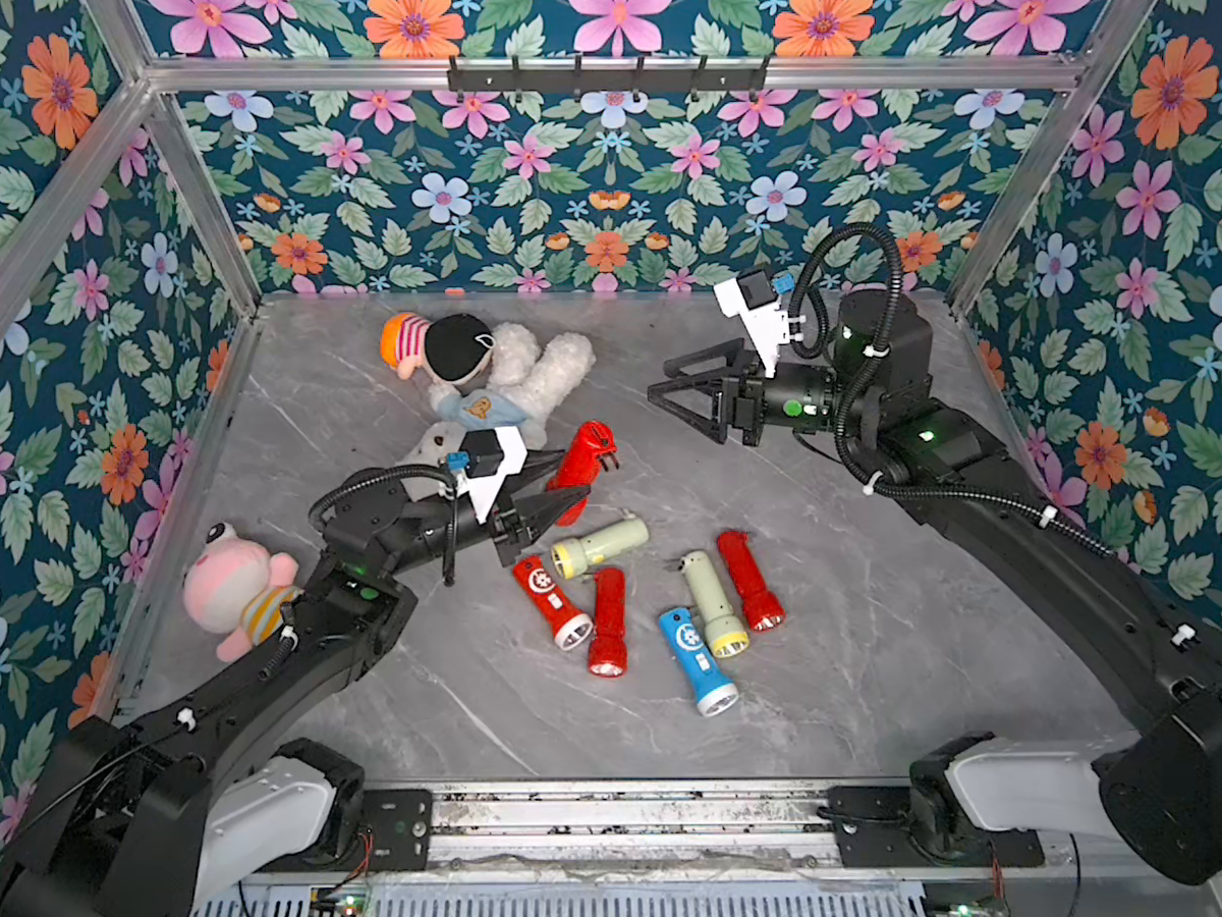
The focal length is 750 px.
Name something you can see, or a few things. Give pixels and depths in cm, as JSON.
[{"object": "red flashlight white logo", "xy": [571, 630], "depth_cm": 84.4}, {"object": "black hook rail", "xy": [512, 81], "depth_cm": 93.5}, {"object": "blue flashlight", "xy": [716, 696], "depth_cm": 79.6}]
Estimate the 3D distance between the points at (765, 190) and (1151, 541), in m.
0.654
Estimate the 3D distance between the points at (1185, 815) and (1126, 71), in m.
0.853
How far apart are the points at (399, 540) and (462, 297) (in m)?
0.684
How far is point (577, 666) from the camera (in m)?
0.860
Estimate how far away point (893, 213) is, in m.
1.139
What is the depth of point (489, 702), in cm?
84.1
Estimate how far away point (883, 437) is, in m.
0.573
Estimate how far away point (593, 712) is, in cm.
83.0
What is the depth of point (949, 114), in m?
1.015
